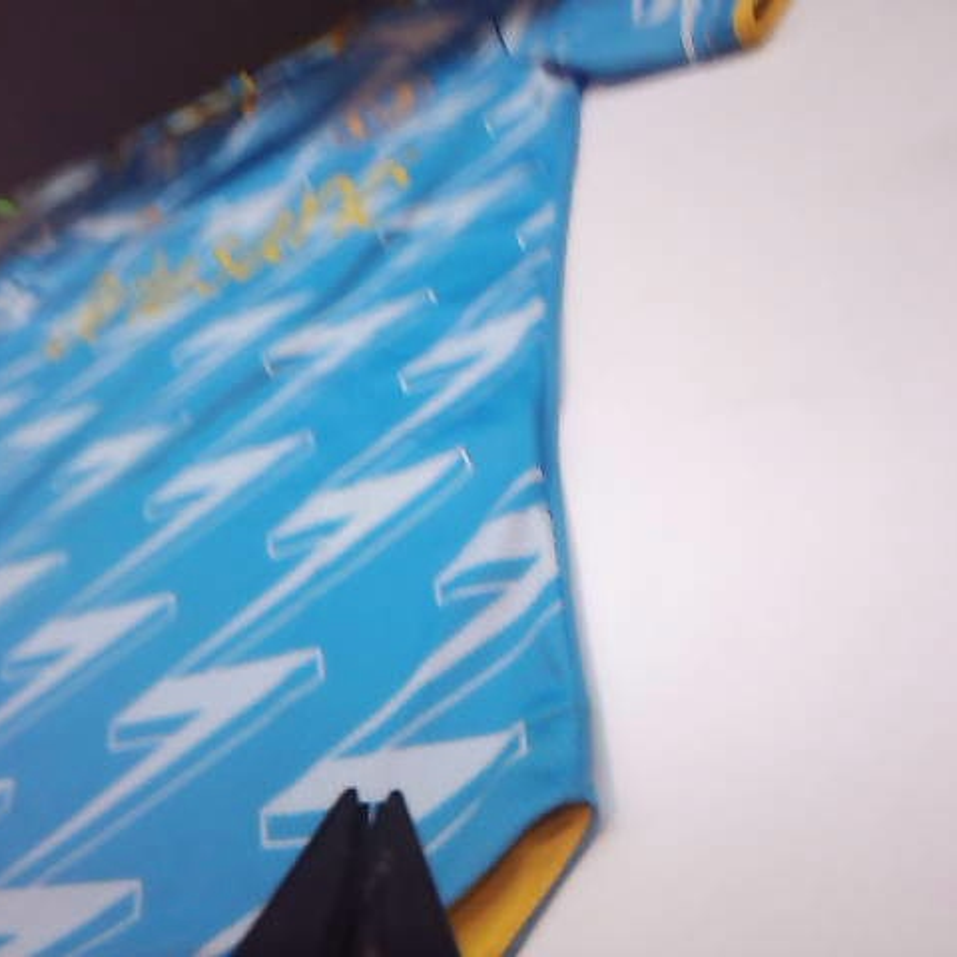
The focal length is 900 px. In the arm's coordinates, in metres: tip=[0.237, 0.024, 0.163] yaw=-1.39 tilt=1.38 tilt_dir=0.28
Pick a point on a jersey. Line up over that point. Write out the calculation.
Jersey: pixel (216, 541)
Spot straight below the gripper: below the image
Gap right in the image ≈ -0.179 m
Gap up in the image ≈ 0.213 m
Image right, in the arm's axes = (cos(yaw), sin(yaw)) = (cos(-1.39), sin(-1.39)) = (0.180, -0.984)
Image up, in the arm's axes = (-sin(yaw), cos(yaw)) = (0.984, 0.180)
Move = gap right × image right + gap up × image up = -0.179 × (0.180, -0.984) + 0.213 × (0.984, 0.180) = (0.177, 0.214) m
Target = tip + move = (0.237, 0.024) + (0.177, 0.214) = (0.414, 0.238) m
Length of the move = √(0.177² + 0.214²) = 0.278 m
Lined up already (within 0.02 m)? 0.278 ≥ 0.02, so no
